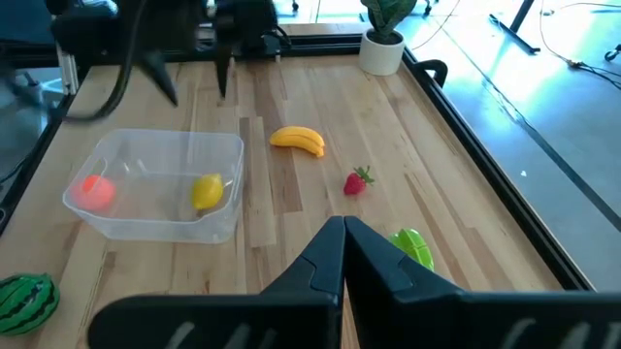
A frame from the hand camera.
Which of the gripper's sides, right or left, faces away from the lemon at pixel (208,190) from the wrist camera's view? right
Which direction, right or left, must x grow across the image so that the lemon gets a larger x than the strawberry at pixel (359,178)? left
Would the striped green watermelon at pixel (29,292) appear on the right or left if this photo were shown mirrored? right
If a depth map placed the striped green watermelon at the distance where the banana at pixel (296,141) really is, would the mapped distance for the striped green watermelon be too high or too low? too high
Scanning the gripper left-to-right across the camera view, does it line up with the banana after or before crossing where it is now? before
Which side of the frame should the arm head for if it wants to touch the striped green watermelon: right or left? left
